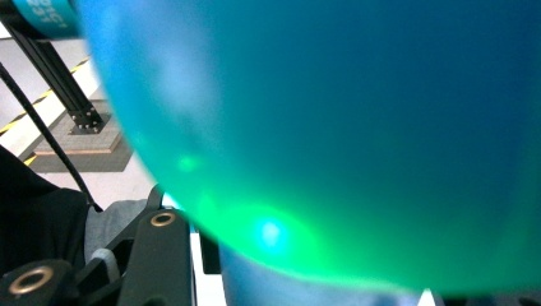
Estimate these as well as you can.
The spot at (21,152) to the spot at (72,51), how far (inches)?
My estimate is 48.6 in.
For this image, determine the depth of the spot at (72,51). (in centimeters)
Close to 216.8 cm.
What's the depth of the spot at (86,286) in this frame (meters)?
That's 0.065 m.
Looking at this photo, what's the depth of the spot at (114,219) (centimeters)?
About 34.0 cm from the camera.
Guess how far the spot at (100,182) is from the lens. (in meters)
It's 1.176 m away.
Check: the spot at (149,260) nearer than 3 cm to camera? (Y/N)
N
